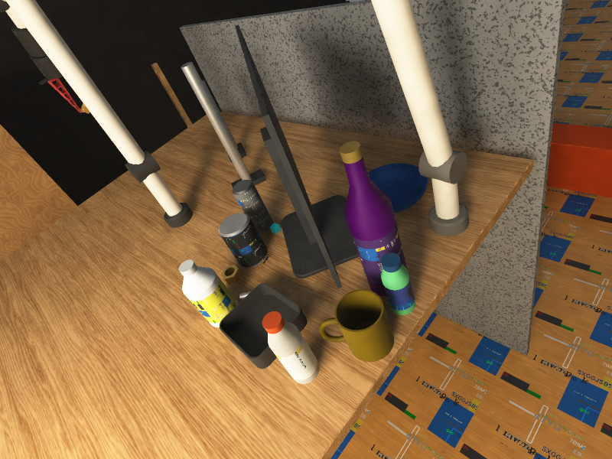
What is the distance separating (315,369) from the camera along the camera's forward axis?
0.626m

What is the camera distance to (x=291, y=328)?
0.569m

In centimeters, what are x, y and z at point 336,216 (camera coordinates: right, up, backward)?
(7.2, 3.1, -89.2)

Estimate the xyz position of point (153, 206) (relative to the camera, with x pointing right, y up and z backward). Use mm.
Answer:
(-494, 73, -1237)

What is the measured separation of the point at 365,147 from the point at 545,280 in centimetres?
111.1

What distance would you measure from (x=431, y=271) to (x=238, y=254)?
40.8 centimetres

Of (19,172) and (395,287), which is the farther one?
(19,172)

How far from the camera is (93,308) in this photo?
0.958 metres

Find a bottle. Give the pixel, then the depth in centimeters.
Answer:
(397, 284), 60.7 centimeters

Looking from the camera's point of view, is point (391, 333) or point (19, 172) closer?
point (391, 333)

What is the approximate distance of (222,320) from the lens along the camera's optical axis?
29.08 inches

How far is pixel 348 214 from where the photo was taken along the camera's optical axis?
595 mm

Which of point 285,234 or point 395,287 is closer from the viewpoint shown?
point 395,287

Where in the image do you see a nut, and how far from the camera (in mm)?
[231,274], 881 mm

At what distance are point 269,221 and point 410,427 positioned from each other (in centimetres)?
98.9

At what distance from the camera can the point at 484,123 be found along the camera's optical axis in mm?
904

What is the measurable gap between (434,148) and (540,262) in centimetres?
138.5

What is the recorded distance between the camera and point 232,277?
0.844 metres

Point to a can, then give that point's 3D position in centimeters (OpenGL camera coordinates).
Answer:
(243, 239), at (-13.4, -2.2, -81.9)

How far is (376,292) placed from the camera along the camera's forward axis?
0.705 metres
